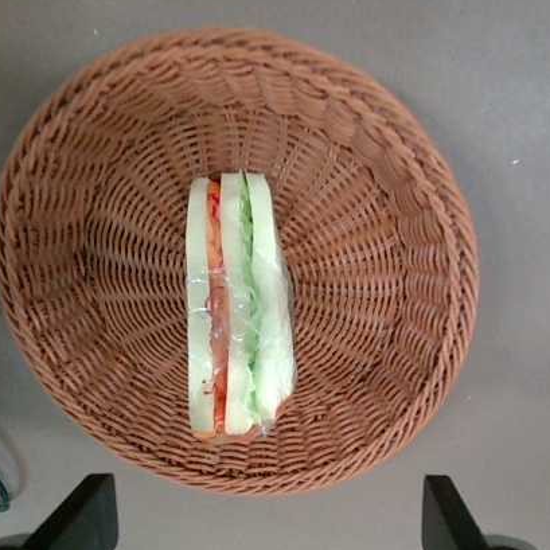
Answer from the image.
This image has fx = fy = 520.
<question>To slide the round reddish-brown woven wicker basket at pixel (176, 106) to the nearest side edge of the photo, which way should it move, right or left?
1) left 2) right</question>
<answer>1</answer>
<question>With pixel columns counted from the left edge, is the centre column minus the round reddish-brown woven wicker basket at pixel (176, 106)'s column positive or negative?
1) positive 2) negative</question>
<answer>1</answer>
